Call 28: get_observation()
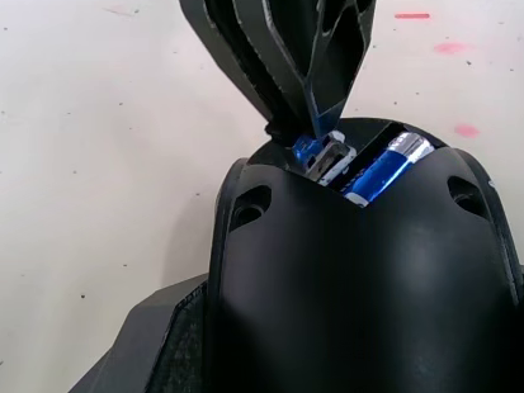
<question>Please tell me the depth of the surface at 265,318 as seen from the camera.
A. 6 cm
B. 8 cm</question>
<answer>B. 8 cm</answer>
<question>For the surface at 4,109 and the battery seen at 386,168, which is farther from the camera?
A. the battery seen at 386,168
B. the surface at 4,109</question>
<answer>B. the surface at 4,109</answer>
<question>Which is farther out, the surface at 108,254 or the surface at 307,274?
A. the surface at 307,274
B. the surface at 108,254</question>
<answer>B. the surface at 108,254</answer>
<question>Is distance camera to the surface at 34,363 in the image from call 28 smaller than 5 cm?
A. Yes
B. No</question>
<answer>B. No</answer>
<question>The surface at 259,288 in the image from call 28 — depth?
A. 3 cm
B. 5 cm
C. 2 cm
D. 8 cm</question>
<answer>D. 8 cm</answer>
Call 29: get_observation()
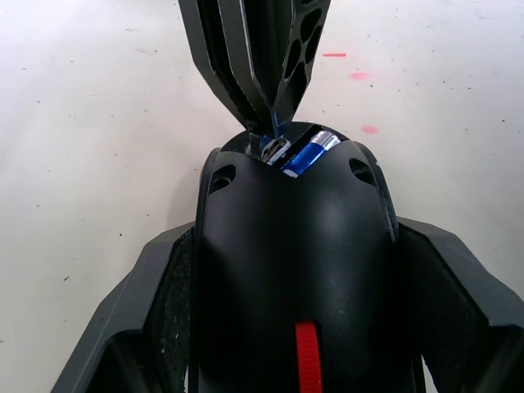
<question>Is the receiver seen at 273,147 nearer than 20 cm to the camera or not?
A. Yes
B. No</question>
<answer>A. Yes</answer>
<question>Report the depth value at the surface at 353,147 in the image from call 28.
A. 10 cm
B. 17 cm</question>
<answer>A. 10 cm</answer>
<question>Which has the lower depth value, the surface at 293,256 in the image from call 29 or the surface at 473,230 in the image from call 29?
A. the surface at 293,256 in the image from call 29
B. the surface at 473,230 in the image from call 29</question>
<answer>A. the surface at 293,256 in the image from call 29</answer>
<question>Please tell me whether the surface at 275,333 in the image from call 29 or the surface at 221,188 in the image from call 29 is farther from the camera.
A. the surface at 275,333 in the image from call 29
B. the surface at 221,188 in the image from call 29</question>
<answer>B. the surface at 221,188 in the image from call 29</answer>
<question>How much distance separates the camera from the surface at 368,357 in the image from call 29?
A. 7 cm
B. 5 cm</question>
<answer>A. 7 cm</answer>
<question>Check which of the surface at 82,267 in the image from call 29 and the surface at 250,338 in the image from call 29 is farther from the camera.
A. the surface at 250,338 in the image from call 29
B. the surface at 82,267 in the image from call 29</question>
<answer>B. the surface at 82,267 in the image from call 29</answer>
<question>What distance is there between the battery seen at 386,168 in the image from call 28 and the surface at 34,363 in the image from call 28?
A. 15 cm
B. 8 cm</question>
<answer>B. 8 cm</answer>
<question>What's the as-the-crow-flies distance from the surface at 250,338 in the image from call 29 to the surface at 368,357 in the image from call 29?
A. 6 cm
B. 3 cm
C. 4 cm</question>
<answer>B. 3 cm</answer>
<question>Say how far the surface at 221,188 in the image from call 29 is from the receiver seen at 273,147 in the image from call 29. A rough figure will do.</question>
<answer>2 cm.</answer>
